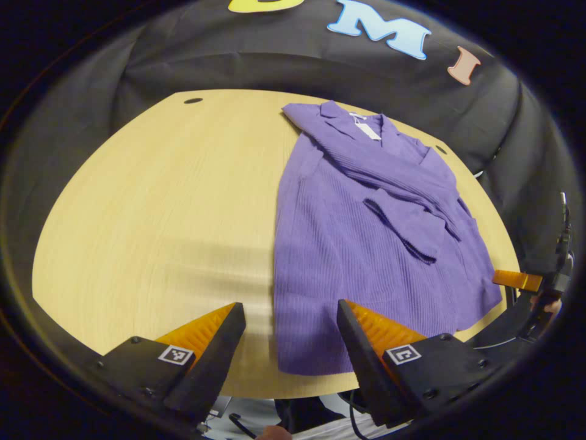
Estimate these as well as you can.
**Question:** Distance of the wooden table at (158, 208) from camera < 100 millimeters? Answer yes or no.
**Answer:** no

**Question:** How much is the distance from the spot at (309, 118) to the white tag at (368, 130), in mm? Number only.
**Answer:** 160

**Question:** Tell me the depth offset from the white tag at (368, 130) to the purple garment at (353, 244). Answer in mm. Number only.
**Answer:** -210

